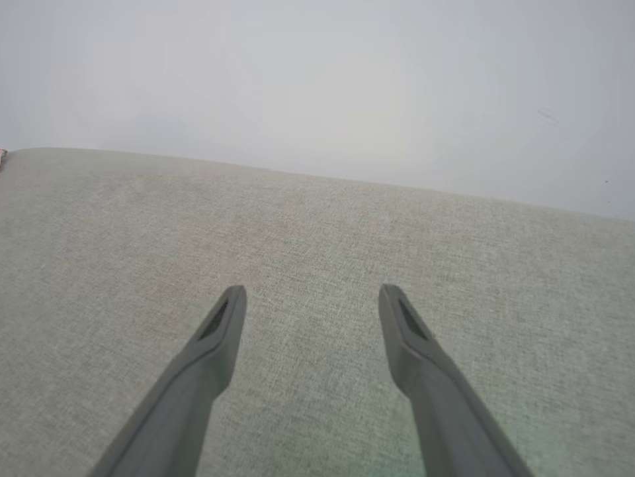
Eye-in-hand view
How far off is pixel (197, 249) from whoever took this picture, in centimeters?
Pixel (197, 249) sits about 21.6 centimeters away.

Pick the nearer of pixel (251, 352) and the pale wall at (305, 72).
It looks like pixel (251, 352) is nearer.

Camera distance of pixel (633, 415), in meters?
Maybe 0.127 meters.

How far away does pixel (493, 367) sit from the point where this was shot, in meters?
The camera is 0.145 meters from pixel (493, 367).

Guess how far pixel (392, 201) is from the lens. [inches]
10.4 inches, roughly.

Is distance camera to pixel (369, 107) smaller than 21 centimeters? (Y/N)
N.

